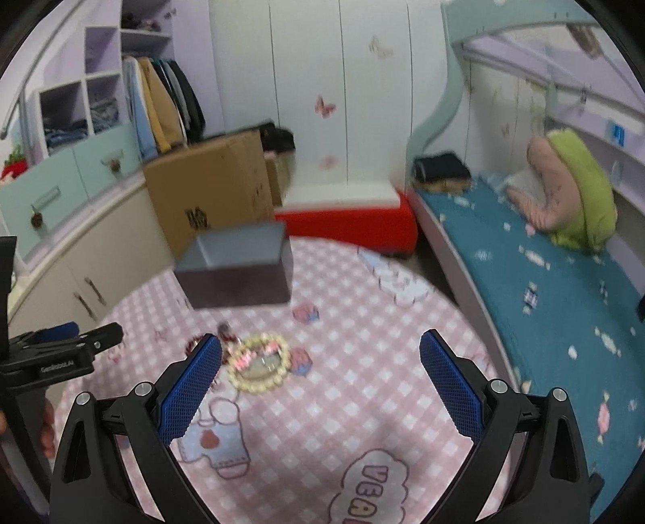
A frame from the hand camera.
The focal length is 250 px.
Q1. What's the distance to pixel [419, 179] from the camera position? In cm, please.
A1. 125.8

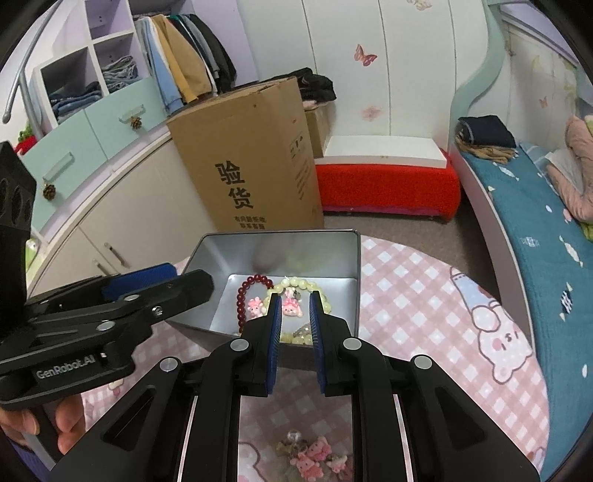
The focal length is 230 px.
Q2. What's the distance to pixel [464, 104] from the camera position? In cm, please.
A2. 81.7

